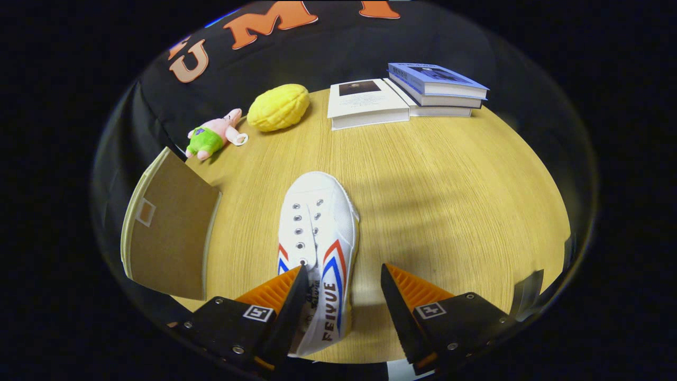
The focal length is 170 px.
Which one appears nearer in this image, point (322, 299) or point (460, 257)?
point (322, 299)

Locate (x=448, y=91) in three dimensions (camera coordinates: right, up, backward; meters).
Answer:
(0.208, 0.239, -0.231)

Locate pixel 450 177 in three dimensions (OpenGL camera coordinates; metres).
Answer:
(0.159, 0.035, -0.220)

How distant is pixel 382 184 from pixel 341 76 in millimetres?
606

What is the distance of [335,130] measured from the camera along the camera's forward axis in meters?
0.330

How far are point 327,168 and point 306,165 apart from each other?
43mm

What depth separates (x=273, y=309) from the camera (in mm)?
68

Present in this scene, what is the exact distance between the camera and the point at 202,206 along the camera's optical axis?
0.258m

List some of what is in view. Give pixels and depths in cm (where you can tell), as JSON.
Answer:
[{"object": "blue-covered book", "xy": [437, 80], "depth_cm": 22.1}, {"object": "wooden table", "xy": [449, 201], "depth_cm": 20.3}, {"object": "storage box", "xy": [167, 233]}, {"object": "white canvas shoe", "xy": [318, 233], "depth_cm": 16.7}, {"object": "yellow bread-shaped toy", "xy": [279, 107], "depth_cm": 32.5}]

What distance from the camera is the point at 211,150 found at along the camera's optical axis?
402 millimetres

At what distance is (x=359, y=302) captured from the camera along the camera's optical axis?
16.5cm

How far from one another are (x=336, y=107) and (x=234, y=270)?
41.0 cm

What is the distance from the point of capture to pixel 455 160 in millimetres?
231

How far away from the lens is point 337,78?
0.535 m

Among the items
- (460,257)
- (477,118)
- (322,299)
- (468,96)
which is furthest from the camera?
(477,118)

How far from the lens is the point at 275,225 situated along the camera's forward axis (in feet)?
0.815

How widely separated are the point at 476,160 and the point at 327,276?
0.961 ft

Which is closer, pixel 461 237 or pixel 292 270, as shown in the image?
pixel 292 270
